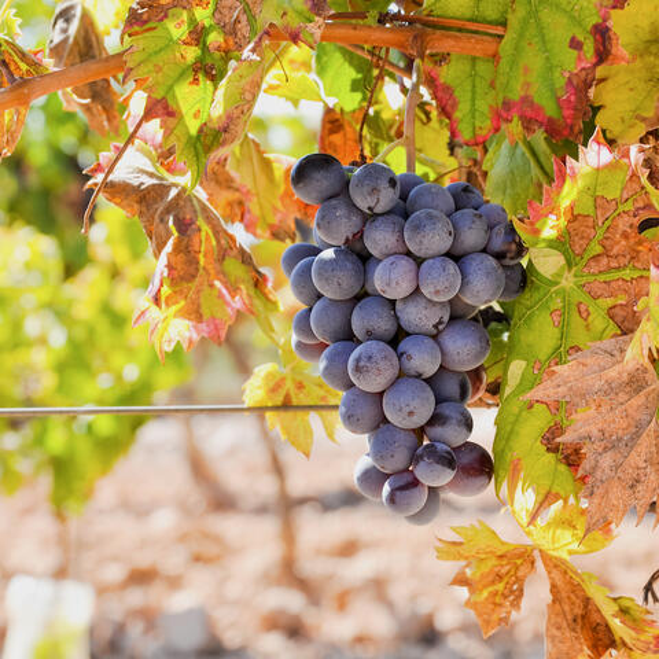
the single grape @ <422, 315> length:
0.016 m.
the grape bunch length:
0.109 m.
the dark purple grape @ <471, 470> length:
0.016 m.
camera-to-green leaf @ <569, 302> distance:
0.371 m.
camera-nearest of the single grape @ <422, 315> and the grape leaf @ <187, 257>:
The single grape.
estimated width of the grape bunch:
0.071 m.
